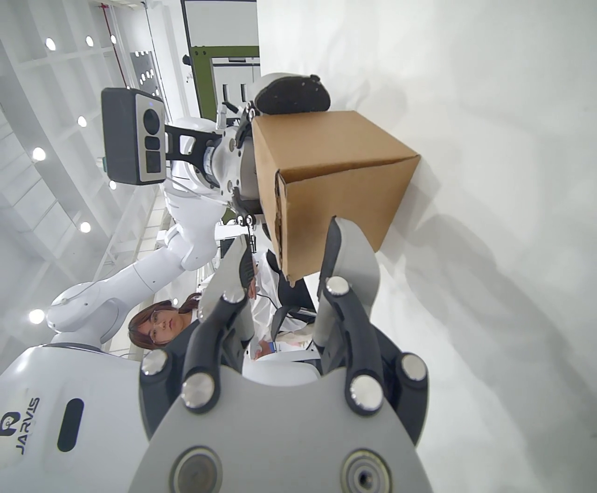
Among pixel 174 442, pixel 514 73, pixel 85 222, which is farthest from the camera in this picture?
pixel 85 222

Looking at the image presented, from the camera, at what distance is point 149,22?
15.343ft

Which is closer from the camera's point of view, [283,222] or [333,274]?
[333,274]

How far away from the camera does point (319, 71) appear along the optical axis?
8.42 inches

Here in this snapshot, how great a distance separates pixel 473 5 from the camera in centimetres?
7.3

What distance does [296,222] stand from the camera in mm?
119

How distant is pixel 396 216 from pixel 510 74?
0.290 feet

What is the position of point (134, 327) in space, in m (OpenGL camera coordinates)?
(-0.650, -0.383, -0.862)

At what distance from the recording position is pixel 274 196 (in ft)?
0.389

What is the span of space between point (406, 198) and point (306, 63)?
0.208 meters

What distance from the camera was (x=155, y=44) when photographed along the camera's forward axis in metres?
4.955

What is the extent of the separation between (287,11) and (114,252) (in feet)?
20.446

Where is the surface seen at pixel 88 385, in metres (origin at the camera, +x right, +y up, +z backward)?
(-0.329, -0.244, -0.319)

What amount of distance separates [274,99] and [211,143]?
0.118 metres

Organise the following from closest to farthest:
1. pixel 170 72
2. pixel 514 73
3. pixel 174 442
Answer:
1. pixel 174 442
2. pixel 514 73
3. pixel 170 72

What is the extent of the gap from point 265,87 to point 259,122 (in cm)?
2.3

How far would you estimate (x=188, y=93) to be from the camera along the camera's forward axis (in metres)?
5.584

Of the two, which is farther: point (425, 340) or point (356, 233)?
point (425, 340)

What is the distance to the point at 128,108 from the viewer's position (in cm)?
14.9

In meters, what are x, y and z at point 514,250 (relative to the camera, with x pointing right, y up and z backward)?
(0.083, -0.006, -0.078)

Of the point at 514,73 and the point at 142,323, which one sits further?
the point at 142,323

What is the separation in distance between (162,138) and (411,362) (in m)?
0.219

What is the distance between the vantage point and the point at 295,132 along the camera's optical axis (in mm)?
134
